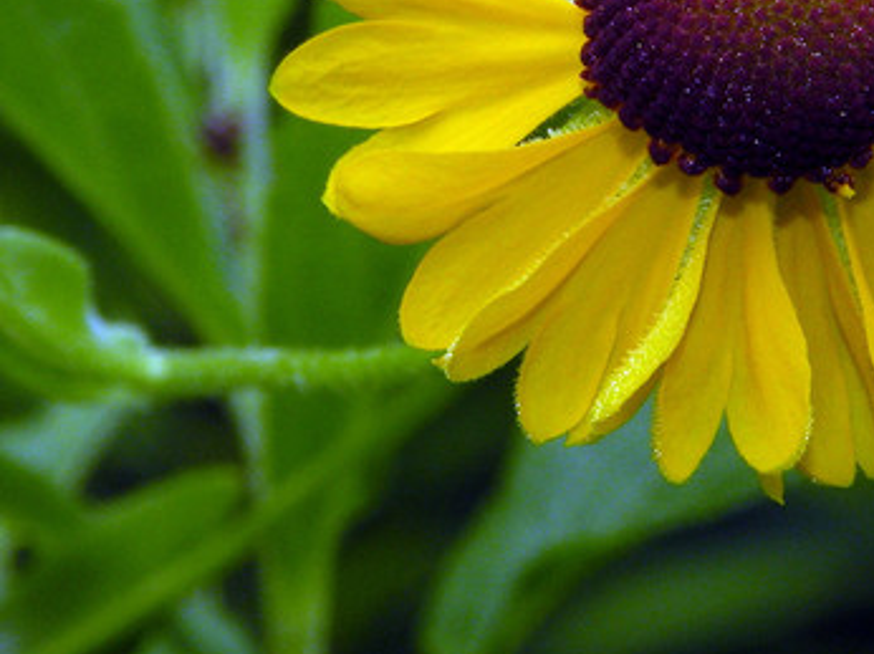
**Question:** What depth would a depth sensor at the camera report for the flower disc florets near 761,18, in millimeters?
**Answer:** Approximately 142 millimeters

**Question:** What is the depth value of the drooping petal near 428,71, in millimeters?
**Answer:** Approximately 142 millimeters

